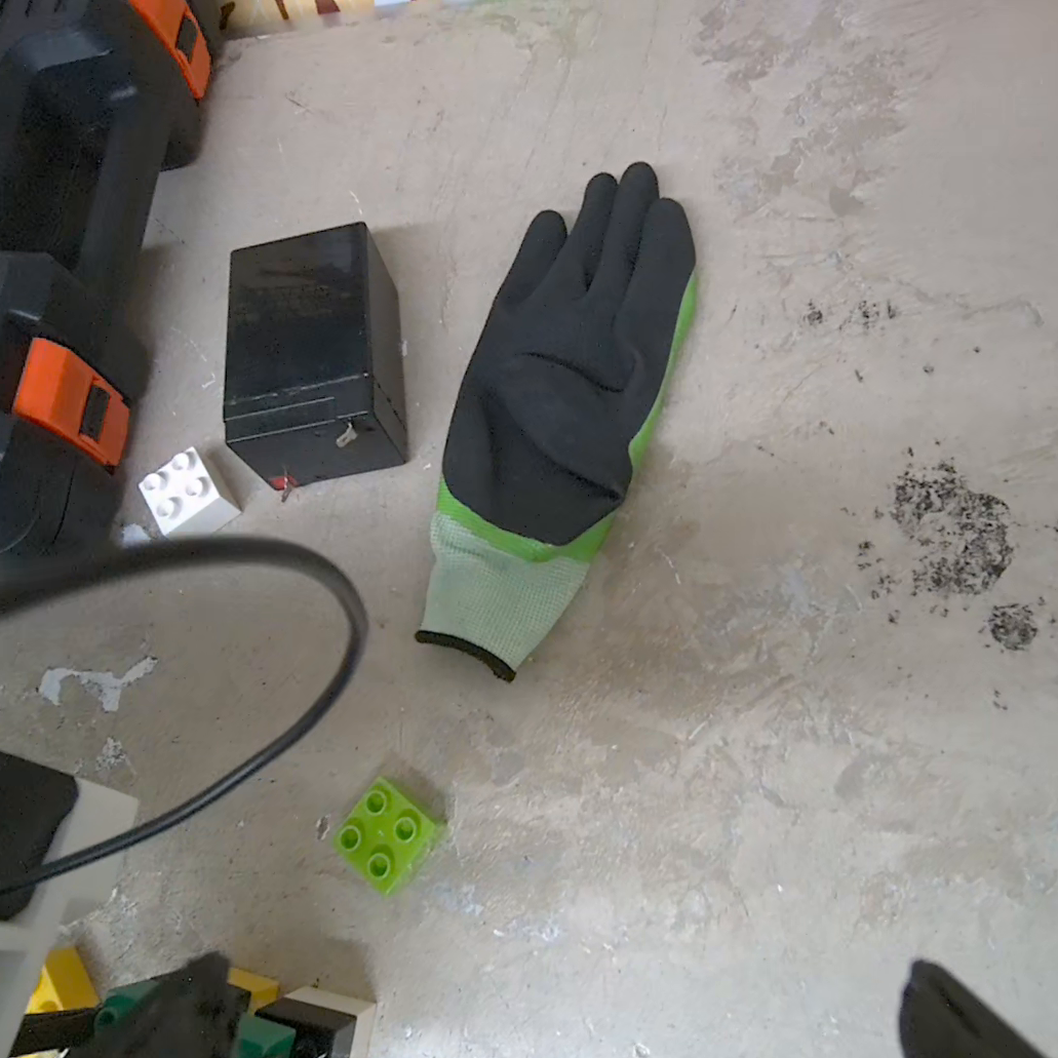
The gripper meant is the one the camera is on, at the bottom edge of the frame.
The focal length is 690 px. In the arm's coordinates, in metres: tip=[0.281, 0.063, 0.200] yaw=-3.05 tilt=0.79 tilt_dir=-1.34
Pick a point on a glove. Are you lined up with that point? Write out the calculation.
Glove: at (599, 290)
Where the gripper would land if lowered straight down: (620, 909)
Offset right in the image ≈ -0.002 m
Offset up in the image ≈ 0.257 m
Image right, in the arm's axes = (cos(yaw), sin(yaw)) = (cos(-3.05), sin(-3.05)) = (-0.996, -0.091)
Image up, in the arm's axes = (-sin(yaw), cos(yaw)) = (0.091, -0.996)
Move = offset right × image right + offset up × image up = -0.002 × (-0.996, -0.091) + 0.257 × (0.091, -0.996) = (0.025, -0.256) m
Target = tip + move = (0.281, 0.063) + (0.025, -0.256) = (0.306, -0.193) m
Distance to move = √(0.025² + (-0.256)²) = 0.257 m
Lined up (within 0.02 m)? 0.257 ≥ 0.02, so no
